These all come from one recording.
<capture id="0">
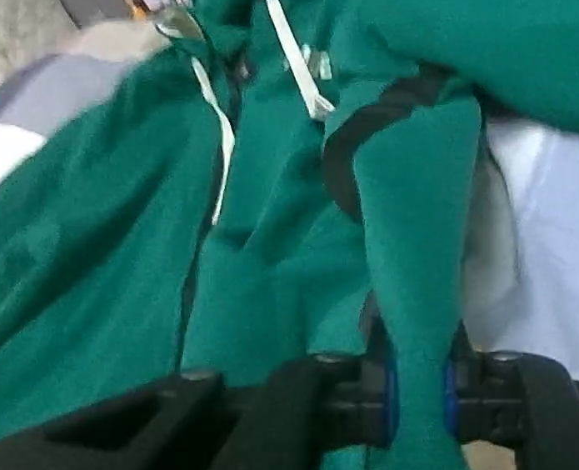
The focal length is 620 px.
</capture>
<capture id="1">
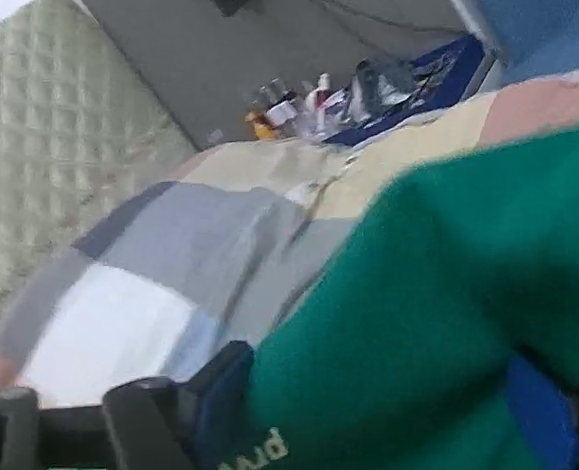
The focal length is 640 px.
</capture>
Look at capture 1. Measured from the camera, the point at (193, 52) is 135.0 centimeters away.
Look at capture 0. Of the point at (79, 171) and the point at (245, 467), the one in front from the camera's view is the point at (245, 467).
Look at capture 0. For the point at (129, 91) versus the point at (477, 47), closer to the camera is the point at (477, 47).
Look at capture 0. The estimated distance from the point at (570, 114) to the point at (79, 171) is 50.8 centimeters.
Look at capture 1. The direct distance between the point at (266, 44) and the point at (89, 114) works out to 54.1 centimeters.
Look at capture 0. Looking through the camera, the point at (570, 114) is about 31.3 centimeters away.
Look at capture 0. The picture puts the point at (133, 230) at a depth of 55.6 centimeters.
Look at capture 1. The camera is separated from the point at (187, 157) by 123.3 centimeters.
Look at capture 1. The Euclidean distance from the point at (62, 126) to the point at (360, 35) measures 70.3 centimeters.
